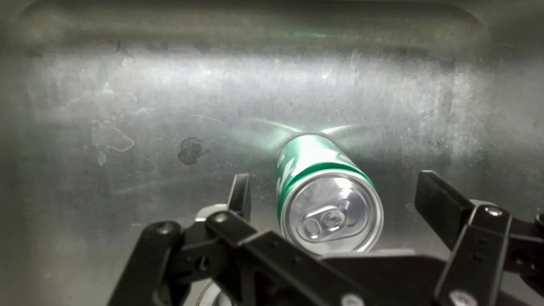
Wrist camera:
### Along the optical axis, what's the offset from pixel 502,232 to pixel 254,204, in cm?
16.2 centimetres

### Camera distance of pixel 144,18, in cm?
22.5 centimetres

### From where this photo was taken, how far away is pixel 168,19, in cm?
22.7 centimetres

### Estimate the distance from the camera to pixel 379,121. (Unit: cm)
25.4 centimetres

### Is pixel 117,35 more than 50 centimetres from where the picture was taken? Write 1 for yes and 0 for no.
0

### Depth estimate for pixel 70,223, please. (Unit: cm)
24.8 centimetres

